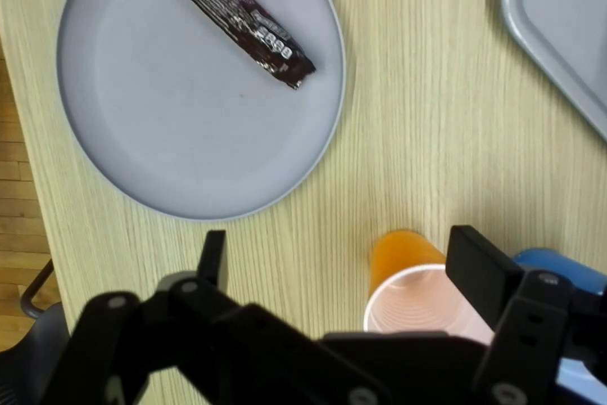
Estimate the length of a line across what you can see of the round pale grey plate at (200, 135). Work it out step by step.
True span: about 25.9 cm
Edge pixels: (65, 110), (340, 110)
Span in pixels = 340 - 65 = 275 px
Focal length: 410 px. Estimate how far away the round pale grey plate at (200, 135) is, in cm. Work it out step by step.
Depth = focal length * true span / span in pixels = 410 * 25.9 / 275 = 38.6 cm
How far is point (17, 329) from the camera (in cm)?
156.3
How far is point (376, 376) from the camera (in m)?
0.086
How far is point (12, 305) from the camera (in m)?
1.538
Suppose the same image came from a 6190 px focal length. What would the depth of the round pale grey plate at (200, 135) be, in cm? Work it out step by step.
Depth = focal length * true span / span in pixels = 6190 * 25.9 / 275 = 583.0 cm
